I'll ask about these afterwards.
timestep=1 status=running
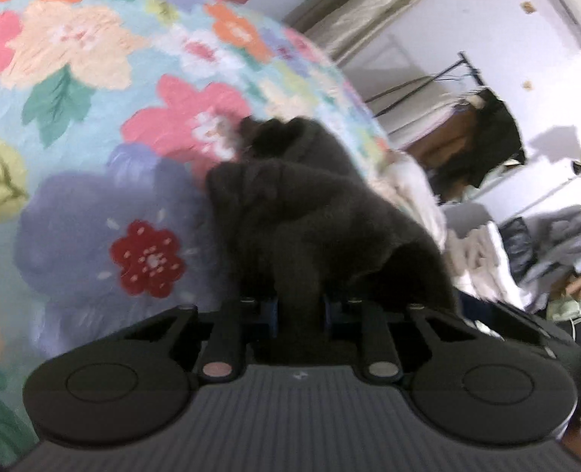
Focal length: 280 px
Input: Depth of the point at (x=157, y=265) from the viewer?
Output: about 15.7 cm
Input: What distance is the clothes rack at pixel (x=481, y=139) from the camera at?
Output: about 101.0 cm
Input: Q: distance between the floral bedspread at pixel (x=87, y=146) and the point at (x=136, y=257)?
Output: about 8.2 cm
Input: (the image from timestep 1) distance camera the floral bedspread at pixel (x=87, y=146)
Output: about 14.4 cm
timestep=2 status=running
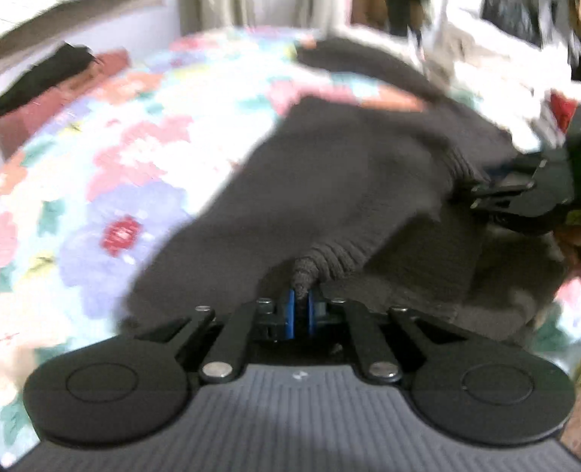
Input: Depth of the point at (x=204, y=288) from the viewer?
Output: about 18.8 cm
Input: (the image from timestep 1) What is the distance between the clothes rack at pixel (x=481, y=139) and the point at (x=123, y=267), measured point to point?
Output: about 136.4 cm
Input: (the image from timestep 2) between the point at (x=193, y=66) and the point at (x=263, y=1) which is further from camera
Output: the point at (x=263, y=1)
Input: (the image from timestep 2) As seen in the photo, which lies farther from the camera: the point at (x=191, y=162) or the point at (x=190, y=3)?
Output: the point at (x=190, y=3)
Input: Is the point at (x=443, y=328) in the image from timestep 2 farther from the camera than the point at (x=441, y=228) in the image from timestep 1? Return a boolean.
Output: false
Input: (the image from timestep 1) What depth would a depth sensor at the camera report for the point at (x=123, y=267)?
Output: about 14.0 cm
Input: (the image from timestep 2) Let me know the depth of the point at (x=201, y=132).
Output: about 35.5 cm
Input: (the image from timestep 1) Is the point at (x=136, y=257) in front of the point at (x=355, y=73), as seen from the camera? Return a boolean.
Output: true
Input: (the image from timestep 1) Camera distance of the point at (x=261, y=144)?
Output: about 24.7 cm
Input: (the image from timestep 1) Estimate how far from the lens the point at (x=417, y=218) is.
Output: about 60.1 cm
